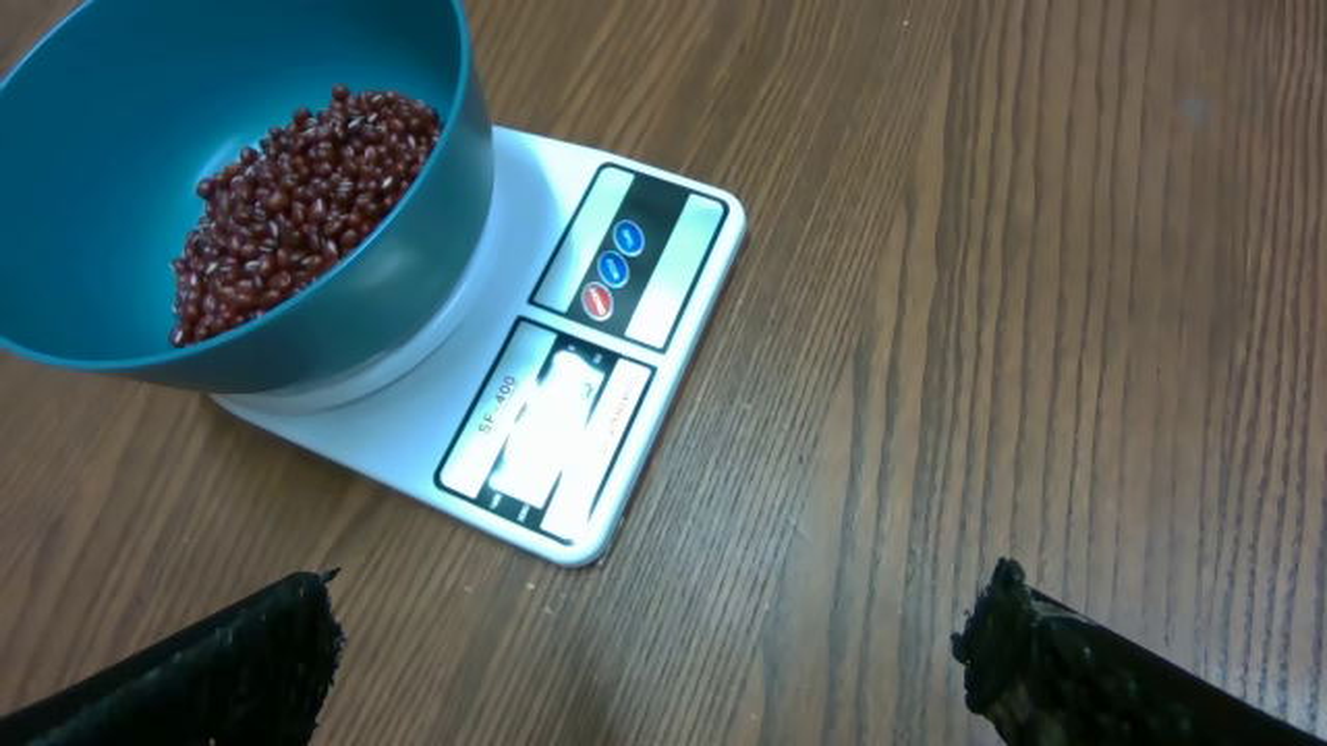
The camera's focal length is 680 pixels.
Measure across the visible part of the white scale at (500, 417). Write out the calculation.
Actual size: about 15.1 cm
Edges: (403, 492), (561, 141)
Size in the image = sqrt((561 - 403)^2 + (492 - 141)^2) = 385 px
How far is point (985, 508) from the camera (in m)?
0.216
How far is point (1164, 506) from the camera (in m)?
0.208
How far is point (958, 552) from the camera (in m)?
0.213
